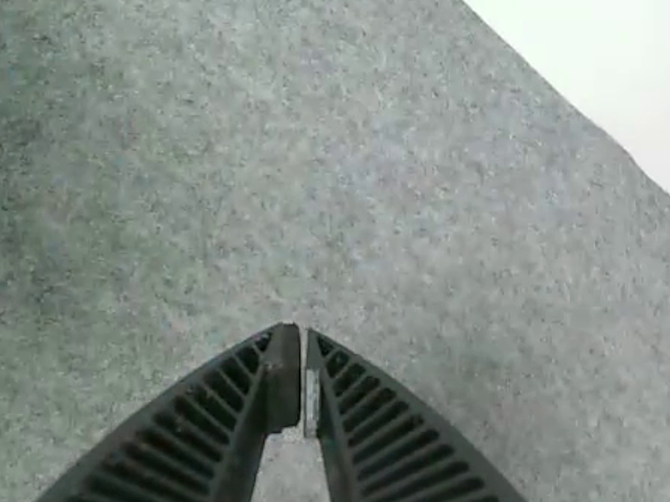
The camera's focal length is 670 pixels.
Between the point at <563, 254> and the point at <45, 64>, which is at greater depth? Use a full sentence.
Of the point at <563, 254> and the point at <45, 64>, the more distant from the viewpoint is the point at <563, 254>.

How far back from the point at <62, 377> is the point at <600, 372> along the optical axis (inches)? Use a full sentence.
The point at <600, 372> is farther from the camera than the point at <62, 377> by 3.5 in.

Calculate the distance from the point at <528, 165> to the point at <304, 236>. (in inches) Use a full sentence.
The real-world distance between the point at <528, 165> and the point at <304, 236> is approximately 6.2 in.

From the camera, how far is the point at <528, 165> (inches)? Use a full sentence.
As far as I can tell, the point at <528, 165> is 16.7 in from the camera.

